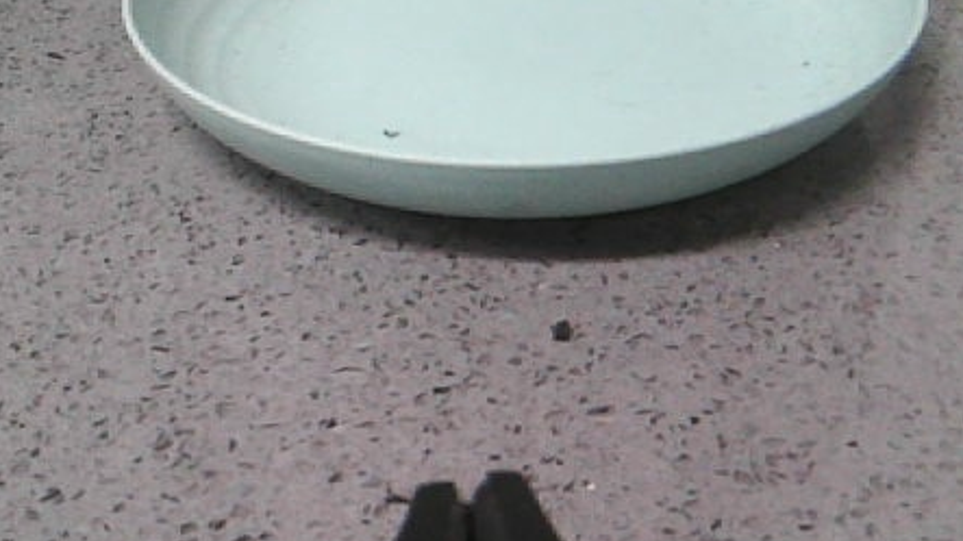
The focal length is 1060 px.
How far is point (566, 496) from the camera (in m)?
0.174
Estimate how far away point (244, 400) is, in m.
0.191
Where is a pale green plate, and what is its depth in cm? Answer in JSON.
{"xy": [318, 140], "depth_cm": 20.9}
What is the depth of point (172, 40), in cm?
27.5
